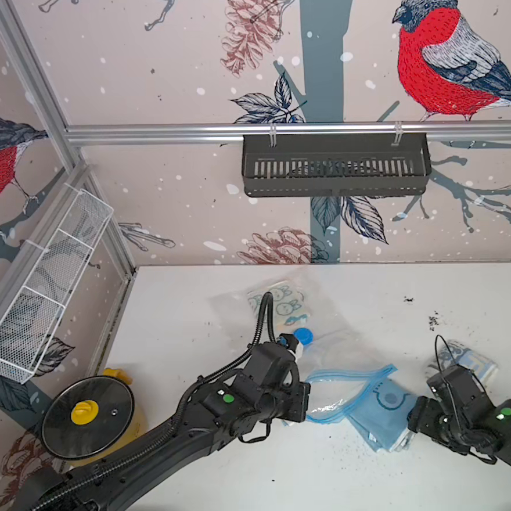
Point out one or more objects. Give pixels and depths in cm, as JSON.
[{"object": "yellow pot black lid", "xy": [87, 414], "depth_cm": 79.1}, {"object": "black hanging wire basket", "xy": [273, 165], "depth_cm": 95.4}]
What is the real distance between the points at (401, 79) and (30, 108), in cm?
77.5
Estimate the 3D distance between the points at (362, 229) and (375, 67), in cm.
43.0
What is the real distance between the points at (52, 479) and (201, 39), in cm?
80.7
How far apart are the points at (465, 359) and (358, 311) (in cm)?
28.6
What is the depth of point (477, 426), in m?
0.611
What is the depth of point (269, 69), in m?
0.875
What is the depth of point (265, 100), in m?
0.923
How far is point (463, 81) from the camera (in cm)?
89.2
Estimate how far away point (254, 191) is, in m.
0.924
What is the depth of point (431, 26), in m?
0.819
